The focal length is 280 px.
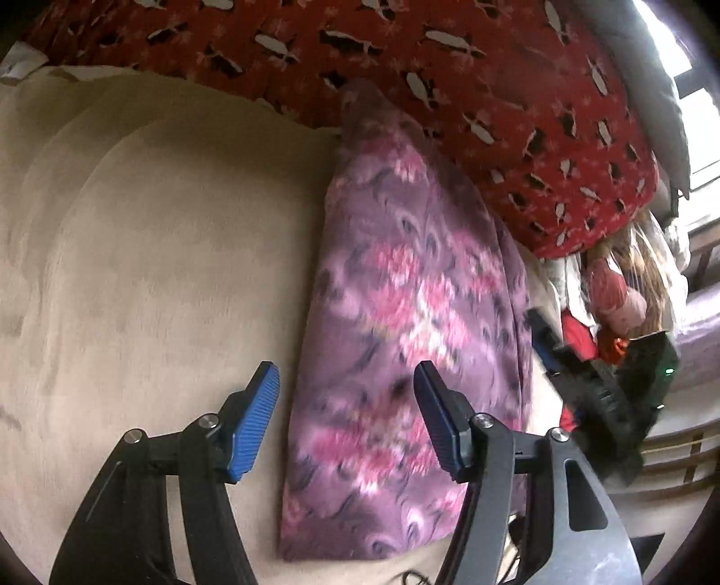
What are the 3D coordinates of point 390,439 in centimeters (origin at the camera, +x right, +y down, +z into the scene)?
(2.0, 6.5, 11.3)

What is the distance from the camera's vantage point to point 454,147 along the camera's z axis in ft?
0.86

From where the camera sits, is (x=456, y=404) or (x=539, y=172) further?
(x=539, y=172)

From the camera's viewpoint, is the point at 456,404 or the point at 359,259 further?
the point at 359,259

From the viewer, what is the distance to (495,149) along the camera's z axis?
247 mm

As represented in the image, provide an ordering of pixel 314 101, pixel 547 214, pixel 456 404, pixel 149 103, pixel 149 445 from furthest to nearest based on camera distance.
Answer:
1. pixel 547 214
2. pixel 314 101
3. pixel 149 103
4. pixel 456 404
5. pixel 149 445

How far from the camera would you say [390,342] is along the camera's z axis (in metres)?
0.12

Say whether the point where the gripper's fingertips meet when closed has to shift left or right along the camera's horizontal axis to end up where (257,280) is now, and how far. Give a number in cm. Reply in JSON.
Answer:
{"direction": "left", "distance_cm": 4.6}

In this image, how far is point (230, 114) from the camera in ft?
0.48

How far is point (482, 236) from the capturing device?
0.620ft

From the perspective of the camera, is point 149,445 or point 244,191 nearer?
point 149,445

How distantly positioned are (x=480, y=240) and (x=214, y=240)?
0.586 ft

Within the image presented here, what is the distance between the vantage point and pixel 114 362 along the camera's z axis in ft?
0.30

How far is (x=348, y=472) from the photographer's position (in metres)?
0.10

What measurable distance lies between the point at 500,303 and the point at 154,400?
21.9 centimetres

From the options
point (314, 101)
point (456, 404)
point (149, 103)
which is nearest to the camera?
point (456, 404)

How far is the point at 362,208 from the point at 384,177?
0.03 m

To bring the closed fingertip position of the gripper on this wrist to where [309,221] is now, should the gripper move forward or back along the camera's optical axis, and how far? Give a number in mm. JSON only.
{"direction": "forward", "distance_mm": 33}

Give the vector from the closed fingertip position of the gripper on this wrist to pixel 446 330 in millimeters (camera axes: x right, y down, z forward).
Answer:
(54, -16, 13)

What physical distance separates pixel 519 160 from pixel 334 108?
218mm

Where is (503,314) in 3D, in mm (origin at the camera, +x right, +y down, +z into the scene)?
(113, 13, 177)

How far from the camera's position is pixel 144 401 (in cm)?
9.3

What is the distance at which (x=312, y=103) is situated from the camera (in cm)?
23.0

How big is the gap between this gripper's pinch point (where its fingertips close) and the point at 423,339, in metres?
0.04

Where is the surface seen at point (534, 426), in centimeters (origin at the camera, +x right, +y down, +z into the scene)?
(23.1, 16.1, 25.6)

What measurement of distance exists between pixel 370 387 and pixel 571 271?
69.1cm

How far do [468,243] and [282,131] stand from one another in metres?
0.16
